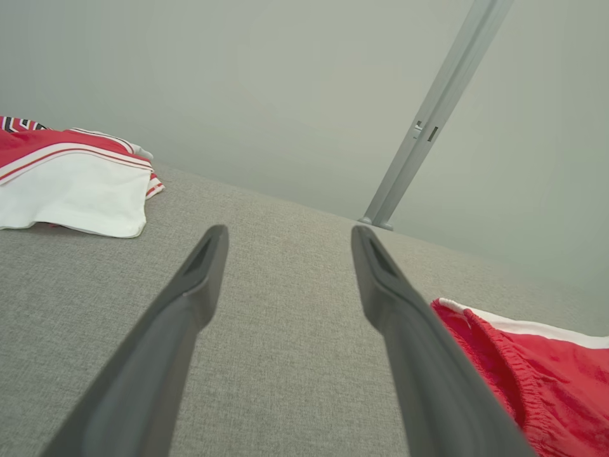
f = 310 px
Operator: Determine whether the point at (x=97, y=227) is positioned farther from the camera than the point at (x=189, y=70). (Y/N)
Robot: N
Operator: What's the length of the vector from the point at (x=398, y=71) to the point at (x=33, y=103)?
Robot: 78.6cm
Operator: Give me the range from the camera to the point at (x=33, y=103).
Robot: 61.0cm
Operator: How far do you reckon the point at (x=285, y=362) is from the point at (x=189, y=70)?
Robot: 60.8cm
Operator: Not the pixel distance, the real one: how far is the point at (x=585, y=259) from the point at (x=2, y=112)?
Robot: 157.3cm
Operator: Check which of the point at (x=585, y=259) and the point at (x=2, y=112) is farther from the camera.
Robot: the point at (x=585, y=259)
